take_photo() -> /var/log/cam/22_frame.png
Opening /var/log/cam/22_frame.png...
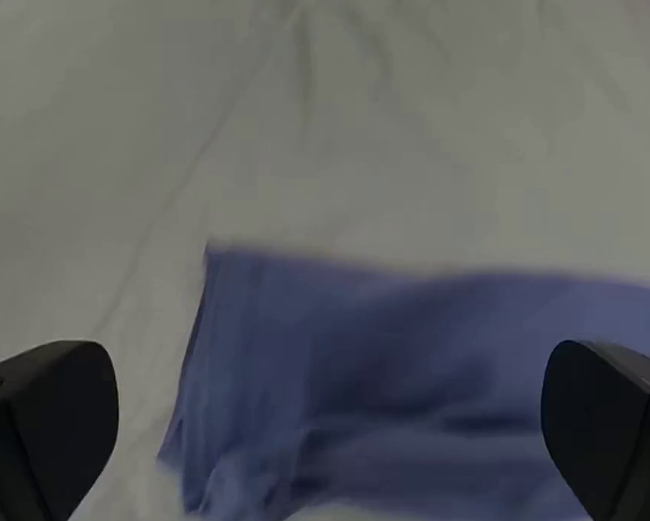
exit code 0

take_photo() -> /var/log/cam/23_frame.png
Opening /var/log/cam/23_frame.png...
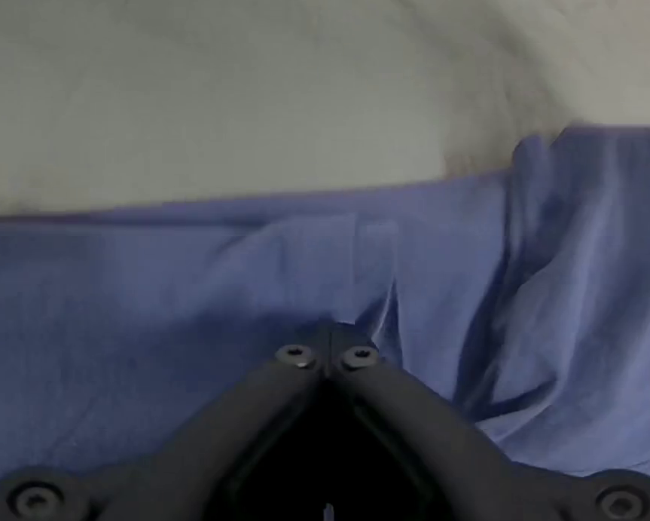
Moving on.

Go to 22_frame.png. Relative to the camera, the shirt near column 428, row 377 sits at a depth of 22.4 centimeters.
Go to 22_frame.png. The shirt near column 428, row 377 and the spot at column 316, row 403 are 6.0 centimeters apart.
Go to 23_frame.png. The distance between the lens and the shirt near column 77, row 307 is 12.4 centimeters.
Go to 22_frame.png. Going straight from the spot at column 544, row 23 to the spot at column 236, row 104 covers 41.9 centimeters.
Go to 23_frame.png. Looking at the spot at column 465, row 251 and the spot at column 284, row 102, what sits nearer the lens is the spot at column 465, row 251.
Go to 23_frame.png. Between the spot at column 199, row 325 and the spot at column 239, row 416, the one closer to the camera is the spot at column 239, row 416.
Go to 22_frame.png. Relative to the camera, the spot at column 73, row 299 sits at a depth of 21.0 centimeters.
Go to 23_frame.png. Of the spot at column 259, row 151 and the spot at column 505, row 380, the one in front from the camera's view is the spot at column 505, row 380.
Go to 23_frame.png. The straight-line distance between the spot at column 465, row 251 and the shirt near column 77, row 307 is 13.5 centimeters.
